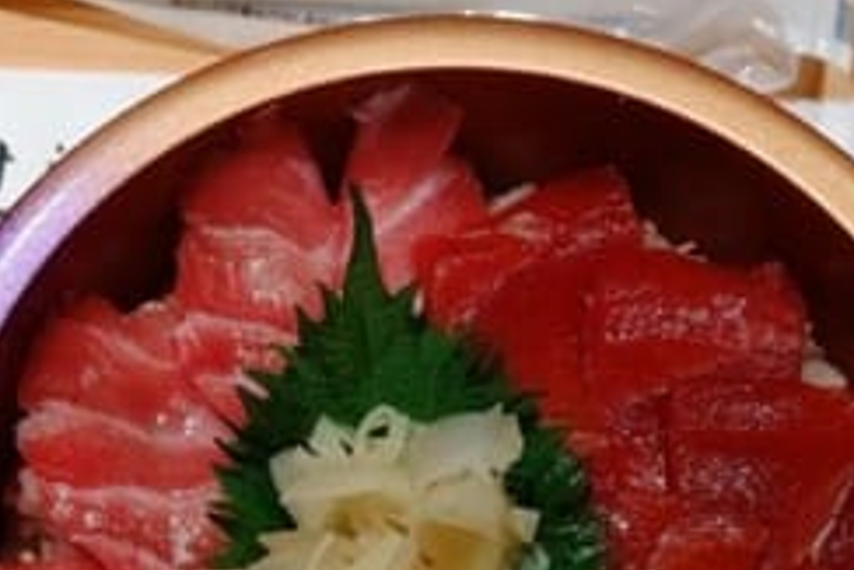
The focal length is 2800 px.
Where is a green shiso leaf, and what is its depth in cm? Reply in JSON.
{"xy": [421, 389], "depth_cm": 44.5}
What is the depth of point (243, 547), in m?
0.44
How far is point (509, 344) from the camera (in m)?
0.46
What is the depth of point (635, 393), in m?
0.46
